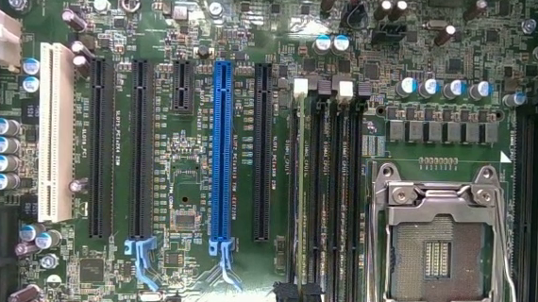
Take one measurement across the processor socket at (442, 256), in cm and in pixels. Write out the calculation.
Physical span: about 7.7 cm
Opposite edges: (367, 254), (508, 259)
Apparent span = sqrt((508 - 367)^2 + (259 - 254)^2) = 141 px
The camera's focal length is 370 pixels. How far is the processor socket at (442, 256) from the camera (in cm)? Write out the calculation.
Distance = focal length * physical span / apparent span = 370 * 7.7 / 141 = 20.2 cm
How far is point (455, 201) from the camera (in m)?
0.196
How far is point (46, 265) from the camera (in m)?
0.189
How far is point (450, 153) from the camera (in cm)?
20.2
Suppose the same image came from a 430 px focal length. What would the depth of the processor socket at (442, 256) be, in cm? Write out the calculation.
Distance = focal length * physical span / apparent span = 430 * 7.7 / 141 = 23.5 cm
